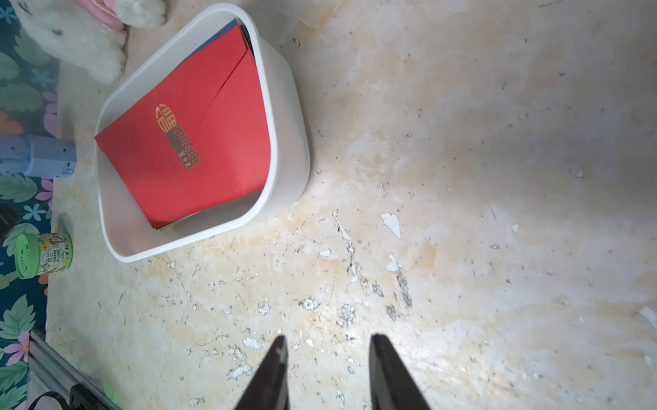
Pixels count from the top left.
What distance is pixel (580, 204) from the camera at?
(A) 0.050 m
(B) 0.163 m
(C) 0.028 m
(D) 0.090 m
B
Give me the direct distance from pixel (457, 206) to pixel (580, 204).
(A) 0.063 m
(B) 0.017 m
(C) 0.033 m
A
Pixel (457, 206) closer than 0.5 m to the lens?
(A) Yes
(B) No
A
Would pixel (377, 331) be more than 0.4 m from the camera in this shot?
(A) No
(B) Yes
A
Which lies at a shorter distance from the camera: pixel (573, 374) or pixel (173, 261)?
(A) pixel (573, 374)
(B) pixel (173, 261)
A
